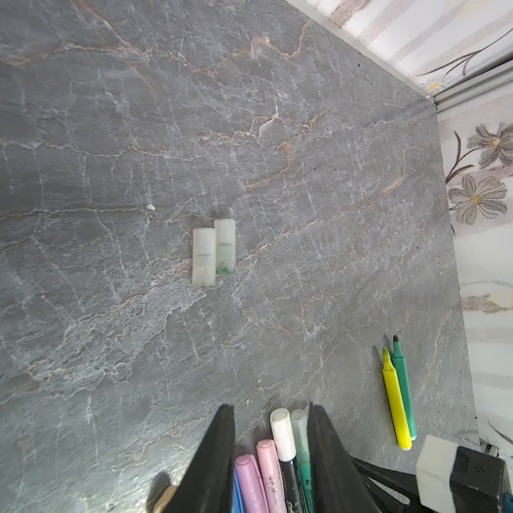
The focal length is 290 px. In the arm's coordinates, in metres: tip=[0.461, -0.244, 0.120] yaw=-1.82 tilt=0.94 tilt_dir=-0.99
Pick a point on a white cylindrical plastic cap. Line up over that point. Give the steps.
White cylindrical plastic cap: pixel (279, 417)
Spot straight below the gripper: (271, 419)
Offset right in the image ≈ 0.097 m
Offset up in the image ≈ -0.044 m
Image right, in the arm's axes = (cos(yaw), sin(yaw)) = (cos(-1.82), sin(-1.82)) = (-0.247, -0.969)
Image up, in the arm's axes = (-sin(yaw), cos(yaw)) = (0.969, -0.247)
Move = offset right * image right + offset up * image up = 0.097 * (-0.247, -0.969) + (-0.044) * (0.969, -0.247) = (-0.067, -0.083) m
New position = tip + move = (0.461, -0.244) + (-0.067, -0.083) = (0.394, -0.327) m
Length of the move = sqrt((-0.067)^2 + (-0.083)^2) = 0.107 m
Lined up to begin with (within 0.02 m)? 0.107 >= 0.02, so no
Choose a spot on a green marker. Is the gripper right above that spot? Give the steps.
Green marker: pixel (399, 364)
Spot straight below the gripper: (271, 419)
Offset right in the image ≈ 0.298 m
Offset up in the image ≈ -0.031 m (measured in the arm's xy plane; from this camera angle, the point appears above the landing spot)
Image right, in the arm's axes = (cos(yaw), sin(yaw)) = (cos(-1.82), sin(-1.82)) = (-0.247, -0.969)
Image up, in the arm's axes = (-sin(yaw), cos(yaw)) = (0.969, -0.247)
Move = offset right * image right + offset up * image up = 0.298 * (-0.247, -0.969) + (-0.031) * (0.969, -0.247) = (-0.104, -0.281) m
New position = tip + move = (0.461, -0.244) + (-0.104, -0.281) = (0.357, -0.525) m
Length of the move = sqrt((-0.104)^2 + (-0.281)^2) = 0.300 m
Lined up (within 0.02 m)? 0.300 >= 0.02, so no
